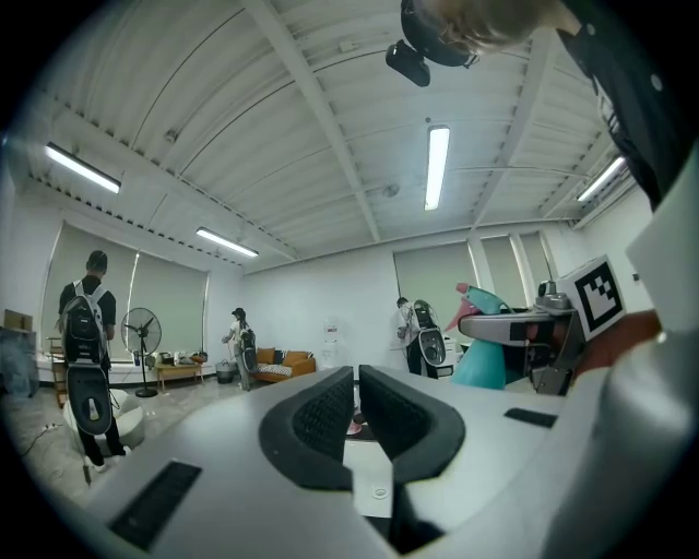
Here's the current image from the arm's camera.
| true distance the surface at column 369, row 143 to the bottle at column 482, row 363 | 192 cm. |
| depth order the bottle at column 482, row 363 vs the surface at column 336, row 301 - farther | The surface at column 336, row 301. |
| d(the surface at column 298, row 253, the surface at column 412, row 162) | 286 cm. |
| depth reading for the surface at column 412, row 162 | 159 cm. |
| farther-by the surface at column 298, row 253 vs the surface at column 398, row 218 | 85 cm. |
| the surface at column 369, row 143-the surface at column 244, row 369 closer to camera | The surface at column 369, row 143. |
